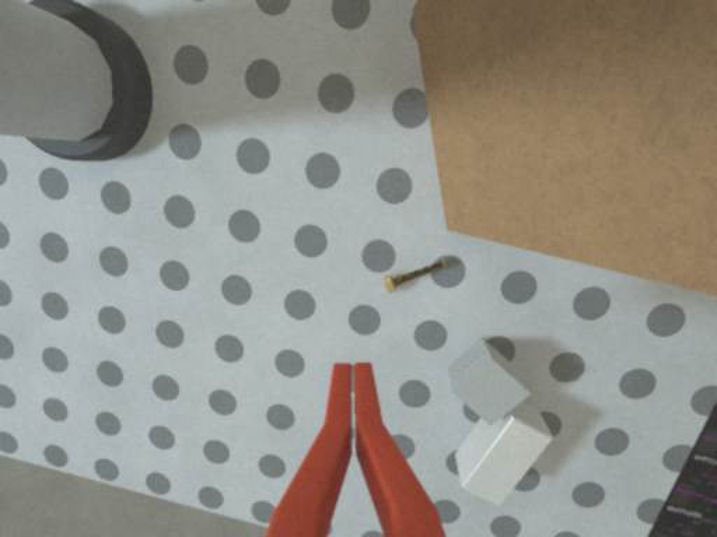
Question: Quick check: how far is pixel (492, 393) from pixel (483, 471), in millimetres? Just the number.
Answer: 56

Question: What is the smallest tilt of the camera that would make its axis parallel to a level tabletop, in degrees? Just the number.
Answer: 75

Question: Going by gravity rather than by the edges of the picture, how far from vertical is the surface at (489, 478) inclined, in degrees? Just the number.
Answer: 90

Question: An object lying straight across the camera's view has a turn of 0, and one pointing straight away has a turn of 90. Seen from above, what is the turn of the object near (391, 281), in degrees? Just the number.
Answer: 24

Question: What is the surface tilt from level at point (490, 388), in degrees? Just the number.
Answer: 0

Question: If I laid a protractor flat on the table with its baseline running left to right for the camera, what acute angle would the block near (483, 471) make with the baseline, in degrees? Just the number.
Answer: 63

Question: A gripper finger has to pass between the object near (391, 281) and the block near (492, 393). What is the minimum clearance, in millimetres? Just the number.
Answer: 55

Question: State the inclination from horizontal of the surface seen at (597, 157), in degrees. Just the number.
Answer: 75

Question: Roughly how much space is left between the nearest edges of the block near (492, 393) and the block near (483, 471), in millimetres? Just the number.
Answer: 5

